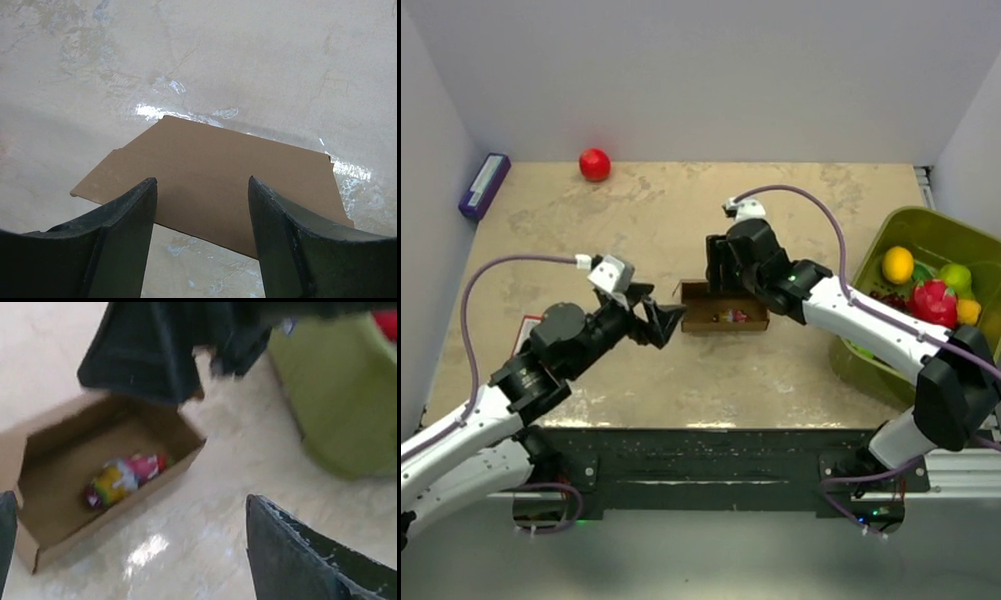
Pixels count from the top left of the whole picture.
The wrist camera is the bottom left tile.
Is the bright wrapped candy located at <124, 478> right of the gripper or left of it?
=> Left.
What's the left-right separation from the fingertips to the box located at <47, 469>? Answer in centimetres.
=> 8.8 cm to the left.
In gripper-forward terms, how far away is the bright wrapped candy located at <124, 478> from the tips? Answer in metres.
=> 0.146 m.
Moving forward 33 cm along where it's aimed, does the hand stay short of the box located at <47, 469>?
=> No.
